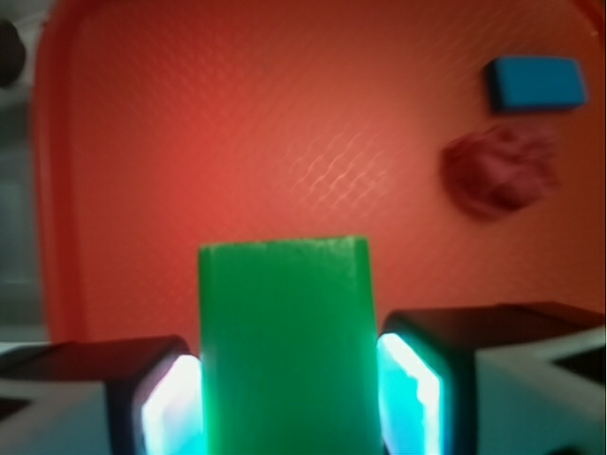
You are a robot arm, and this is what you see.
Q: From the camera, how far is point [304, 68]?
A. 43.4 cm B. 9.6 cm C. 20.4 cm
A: C
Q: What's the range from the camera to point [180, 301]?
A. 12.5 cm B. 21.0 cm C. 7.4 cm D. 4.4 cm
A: B
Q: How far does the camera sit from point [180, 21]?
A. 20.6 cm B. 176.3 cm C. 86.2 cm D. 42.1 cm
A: A
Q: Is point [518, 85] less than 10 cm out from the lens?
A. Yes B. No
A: B
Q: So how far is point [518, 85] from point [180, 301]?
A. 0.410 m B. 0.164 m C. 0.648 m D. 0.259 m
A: D
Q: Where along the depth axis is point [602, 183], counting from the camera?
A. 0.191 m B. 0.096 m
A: A
